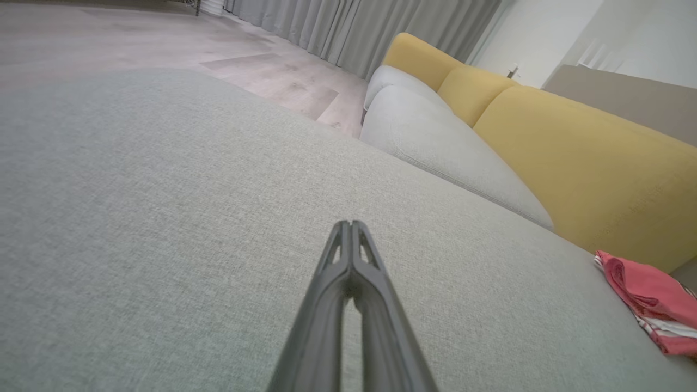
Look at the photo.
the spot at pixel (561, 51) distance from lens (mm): 1590
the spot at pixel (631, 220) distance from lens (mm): 633
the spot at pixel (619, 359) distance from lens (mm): 265
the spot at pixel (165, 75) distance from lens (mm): 366
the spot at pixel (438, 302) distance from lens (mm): 220
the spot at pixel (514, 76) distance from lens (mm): 2022
